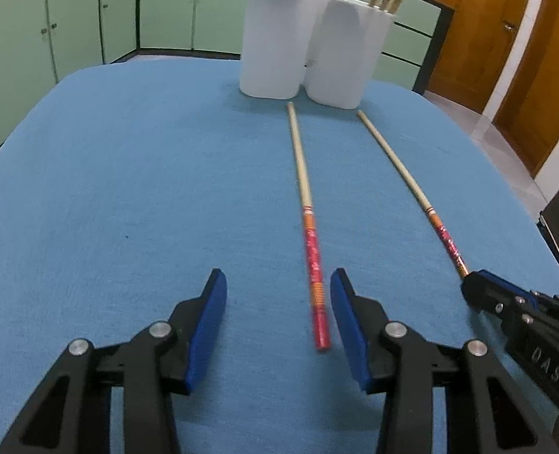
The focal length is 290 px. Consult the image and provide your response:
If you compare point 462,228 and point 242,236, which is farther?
point 462,228

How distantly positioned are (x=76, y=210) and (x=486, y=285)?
27.1 cm

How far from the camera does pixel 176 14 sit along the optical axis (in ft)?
4.78

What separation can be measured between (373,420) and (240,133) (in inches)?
9.00

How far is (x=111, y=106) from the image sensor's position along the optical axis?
0.24 meters

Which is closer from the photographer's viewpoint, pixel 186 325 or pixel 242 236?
pixel 186 325

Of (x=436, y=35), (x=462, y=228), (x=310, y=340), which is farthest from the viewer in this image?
(x=436, y=35)

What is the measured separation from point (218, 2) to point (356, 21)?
1.79 m

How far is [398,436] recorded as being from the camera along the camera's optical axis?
45mm

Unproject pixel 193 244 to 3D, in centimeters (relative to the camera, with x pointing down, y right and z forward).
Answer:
(1.0, -4.9, 15.8)

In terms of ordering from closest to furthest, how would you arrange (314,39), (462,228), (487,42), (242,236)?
(242,236) → (462,228) → (314,39) → (487,42)

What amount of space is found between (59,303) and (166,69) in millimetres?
316

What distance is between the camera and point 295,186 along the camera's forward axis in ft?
0.66

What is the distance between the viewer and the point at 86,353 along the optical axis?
0.200 ft

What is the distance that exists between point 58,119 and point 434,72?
8.812 ft

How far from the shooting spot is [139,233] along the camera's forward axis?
0.509 feet

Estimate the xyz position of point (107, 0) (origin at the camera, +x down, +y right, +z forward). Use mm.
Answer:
(-1370, -1072, 1078)

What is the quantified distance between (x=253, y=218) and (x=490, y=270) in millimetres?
188

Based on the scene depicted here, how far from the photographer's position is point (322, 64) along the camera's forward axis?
0.26 m

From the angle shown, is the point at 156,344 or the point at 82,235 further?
the point at 82,235

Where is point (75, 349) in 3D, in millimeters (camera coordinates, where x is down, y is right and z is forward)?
(37, -59, 61)

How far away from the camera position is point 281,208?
0.609ft

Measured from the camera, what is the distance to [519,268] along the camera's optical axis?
18.3 centimetres
